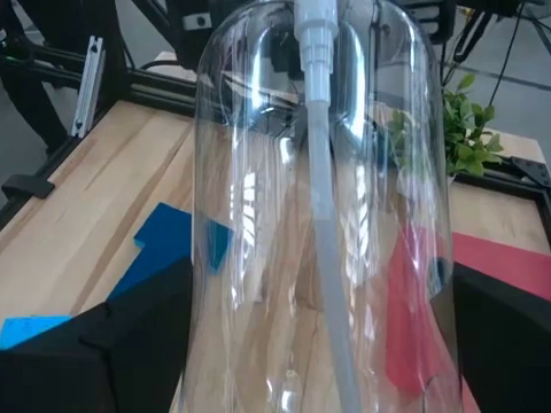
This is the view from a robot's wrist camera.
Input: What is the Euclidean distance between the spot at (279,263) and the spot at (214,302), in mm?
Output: 19 mm
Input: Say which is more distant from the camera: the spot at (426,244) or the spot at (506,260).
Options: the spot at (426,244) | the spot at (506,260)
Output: the spot at (506,260)
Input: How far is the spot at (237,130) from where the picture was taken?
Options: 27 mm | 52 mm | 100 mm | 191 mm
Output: 100 mm
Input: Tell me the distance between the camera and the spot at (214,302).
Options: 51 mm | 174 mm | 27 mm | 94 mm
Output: 94 mm
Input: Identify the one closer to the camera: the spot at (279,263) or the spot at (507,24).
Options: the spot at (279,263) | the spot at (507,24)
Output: the spot at (279,263)
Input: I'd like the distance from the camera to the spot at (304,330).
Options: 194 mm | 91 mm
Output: 91 mm
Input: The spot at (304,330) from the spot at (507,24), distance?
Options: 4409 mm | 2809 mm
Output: 4409 mm
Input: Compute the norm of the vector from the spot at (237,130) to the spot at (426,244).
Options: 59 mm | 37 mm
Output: 59 mm
